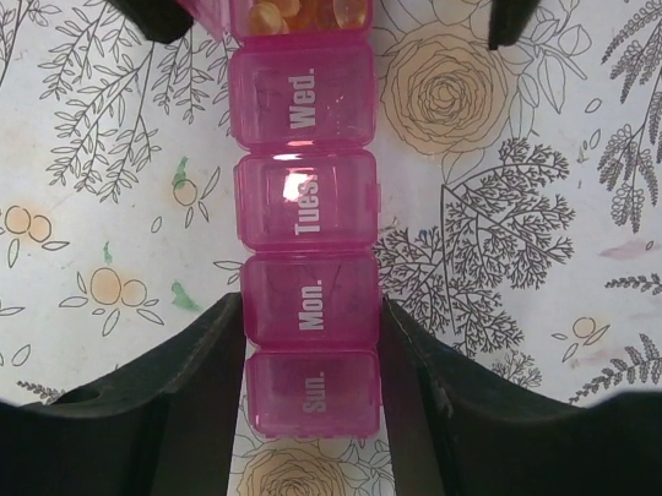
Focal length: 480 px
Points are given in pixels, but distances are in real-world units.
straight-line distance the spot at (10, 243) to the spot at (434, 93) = 5.8 inches
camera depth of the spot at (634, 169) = 6.1 inches
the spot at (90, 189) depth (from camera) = 6.1 inches
